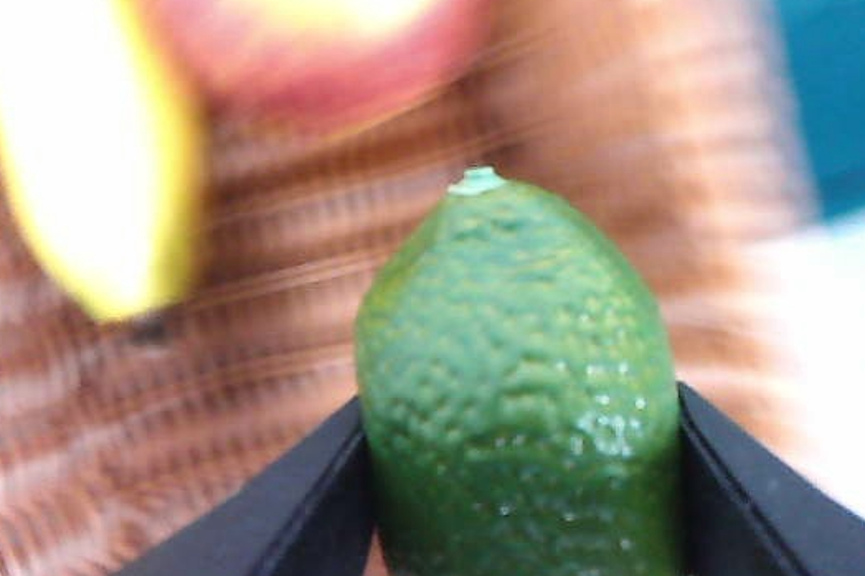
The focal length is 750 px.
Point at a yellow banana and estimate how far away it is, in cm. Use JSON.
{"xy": [96, 146], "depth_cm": 15.5}
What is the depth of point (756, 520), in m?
0.082
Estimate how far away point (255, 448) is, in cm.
19.7
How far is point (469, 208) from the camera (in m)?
0.104
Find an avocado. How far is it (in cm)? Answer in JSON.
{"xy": [517, 408], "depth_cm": 8.7}
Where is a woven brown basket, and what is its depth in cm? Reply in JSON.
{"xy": [649, 146], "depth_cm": 15.1}
